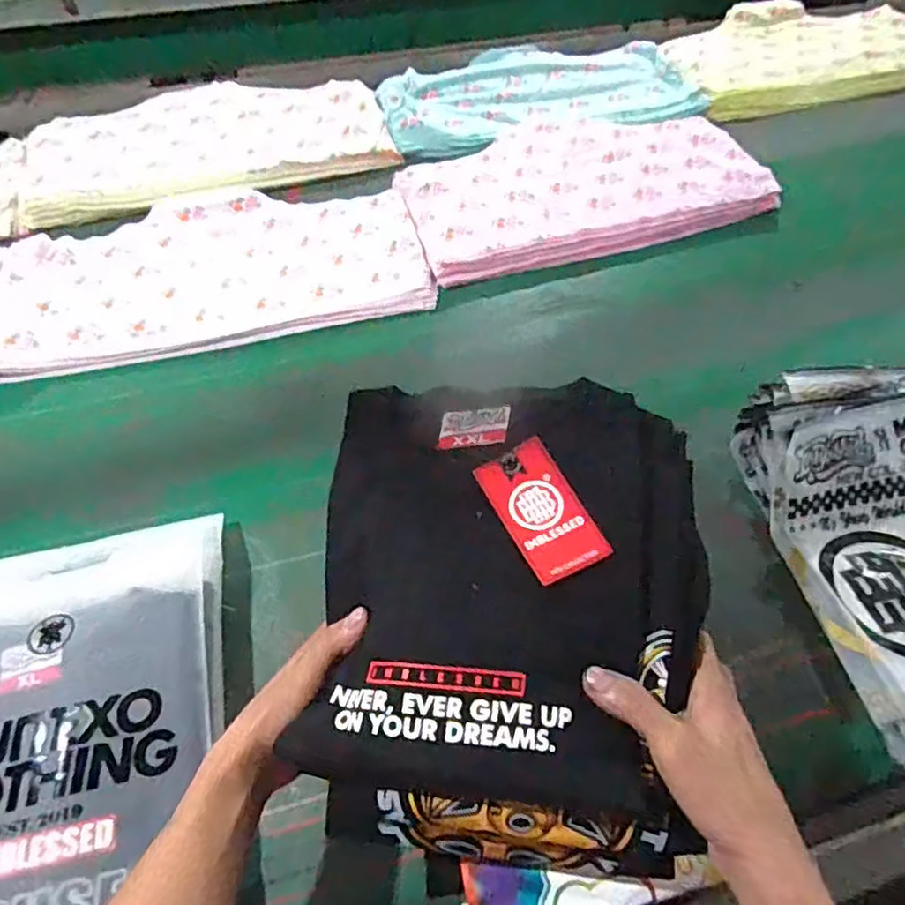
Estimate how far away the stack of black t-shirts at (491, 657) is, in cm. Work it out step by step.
Edge pixels: (494, 389), (491, 865)
Actual size: about 30.5 cm
Size in the image = sqrt((494 - 491)^2 + (865 - 389)^2) = 476 px
Focal length: about 640 px
Depth = focal length * actual size / size in the image = 640 * 30.5 / 476 = 41.0 cm
